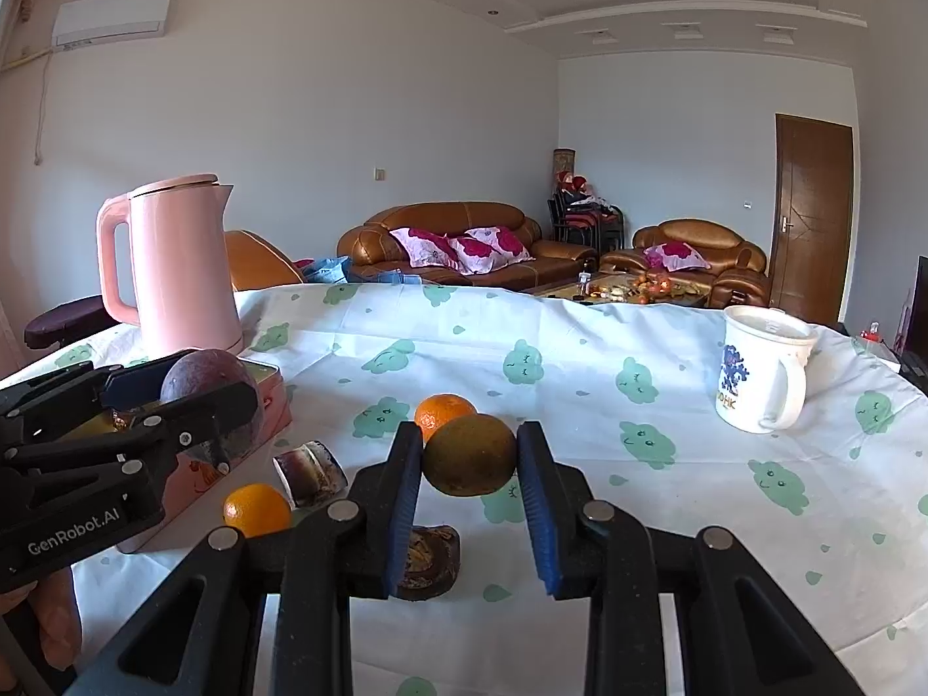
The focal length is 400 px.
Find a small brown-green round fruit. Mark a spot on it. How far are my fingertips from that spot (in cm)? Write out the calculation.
Where the fingertips would meet: at (469, 440), depth: about 12.9 cm
Small brown-green round fruit: at (470, 456), depth: about 11.1 cm
Ahead = object depth - fingertip depth = 11.1 - 12.9 = -1.8 cm
Right of the fingertips: about 0.0 cm
Down from the fingertips: about 0.0 cm
Distance = sqrt(ahead^2 + right^2 + down^2) = sqrt((-1.8)^2 + 0.0^2 + 0.0^2) = 1.8 cm
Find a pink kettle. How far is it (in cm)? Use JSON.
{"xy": [178, 255], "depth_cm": 36.7}
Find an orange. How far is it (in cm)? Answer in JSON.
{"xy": [255, 509], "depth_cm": 18.3}
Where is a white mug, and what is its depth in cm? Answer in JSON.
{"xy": [762, 385], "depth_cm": 27.2}
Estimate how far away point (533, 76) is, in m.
3.92
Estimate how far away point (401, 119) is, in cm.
293.7
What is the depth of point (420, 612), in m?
0.16
